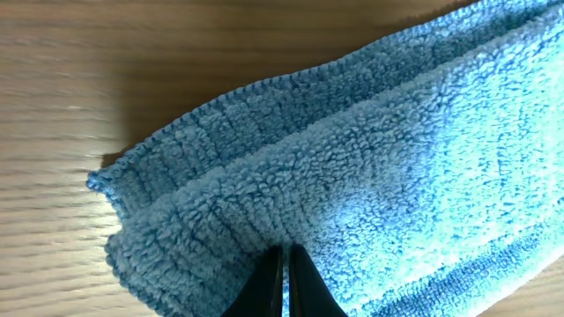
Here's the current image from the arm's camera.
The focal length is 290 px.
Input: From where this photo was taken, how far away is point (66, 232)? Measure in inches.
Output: approximately 3.2 in
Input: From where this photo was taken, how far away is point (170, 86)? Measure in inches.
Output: approximately 3.1 in
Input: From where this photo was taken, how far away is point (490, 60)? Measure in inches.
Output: approximately 3.7 in
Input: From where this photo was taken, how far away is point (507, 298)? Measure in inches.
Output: approximately 5.7 in
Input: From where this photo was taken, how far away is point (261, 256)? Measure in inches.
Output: approximately 3.7 in
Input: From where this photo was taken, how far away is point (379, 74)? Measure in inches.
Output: approximately 3.6 in
